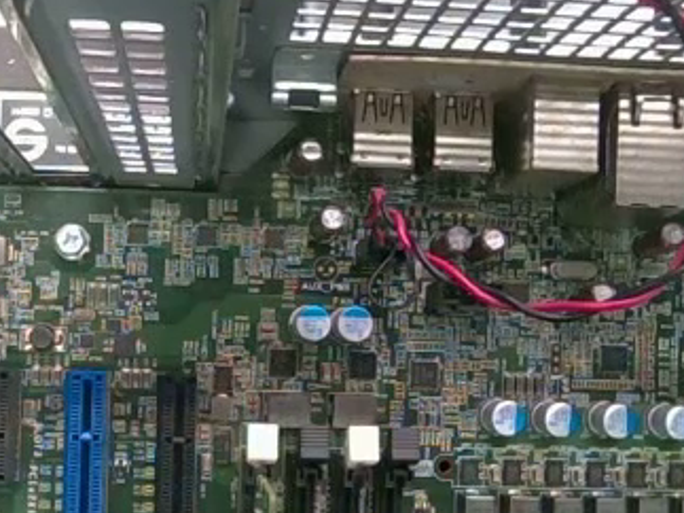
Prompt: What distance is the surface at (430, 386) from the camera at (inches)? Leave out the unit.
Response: 7.8

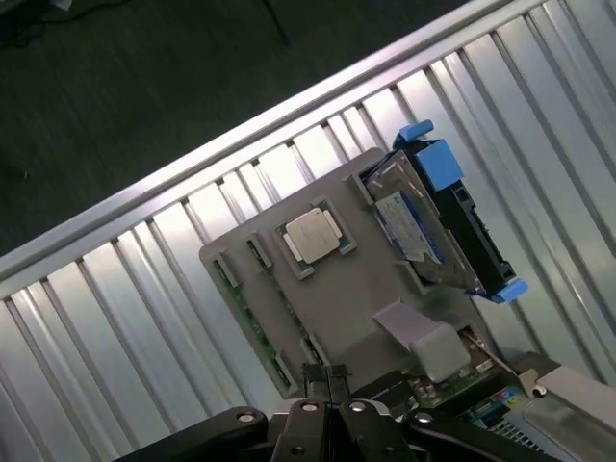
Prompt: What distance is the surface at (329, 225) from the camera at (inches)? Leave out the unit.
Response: 14.1

